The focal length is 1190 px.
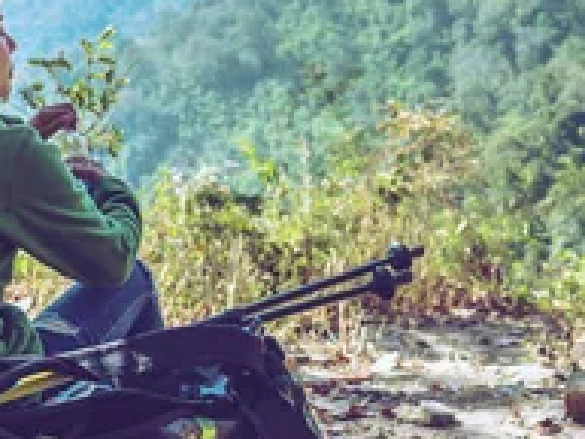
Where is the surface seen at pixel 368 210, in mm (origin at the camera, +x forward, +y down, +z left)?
(6749, -54, -422)

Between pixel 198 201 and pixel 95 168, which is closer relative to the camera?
pixel 95 168

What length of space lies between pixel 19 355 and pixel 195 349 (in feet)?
1.22

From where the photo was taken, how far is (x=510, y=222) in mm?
7993

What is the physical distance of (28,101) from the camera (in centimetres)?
572

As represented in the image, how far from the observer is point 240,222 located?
6074mm

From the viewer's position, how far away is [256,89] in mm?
77726

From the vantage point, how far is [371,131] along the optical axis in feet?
27.1

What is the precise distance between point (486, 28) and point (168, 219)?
2609 inches

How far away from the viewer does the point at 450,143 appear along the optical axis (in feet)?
26.6

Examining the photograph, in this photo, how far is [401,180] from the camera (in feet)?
22.9

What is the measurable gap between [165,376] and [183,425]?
0.19m

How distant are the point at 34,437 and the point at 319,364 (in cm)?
293

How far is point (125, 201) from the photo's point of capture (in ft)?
9.06

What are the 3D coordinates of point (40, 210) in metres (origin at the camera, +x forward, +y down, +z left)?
(2.48, -0.02, 0.53)

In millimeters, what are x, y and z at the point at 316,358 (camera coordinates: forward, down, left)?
(5302, 614, -102)

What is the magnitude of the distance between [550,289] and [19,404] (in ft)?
17.3

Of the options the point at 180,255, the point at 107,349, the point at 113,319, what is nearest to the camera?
the point at 107,349

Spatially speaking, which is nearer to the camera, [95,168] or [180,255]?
[95,168]

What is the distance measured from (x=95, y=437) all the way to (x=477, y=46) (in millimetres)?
68609

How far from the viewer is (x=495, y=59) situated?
221 feet

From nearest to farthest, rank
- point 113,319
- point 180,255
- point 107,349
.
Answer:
point 107,349, point 113,319, point 180,255

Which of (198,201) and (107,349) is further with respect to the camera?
(198,201)
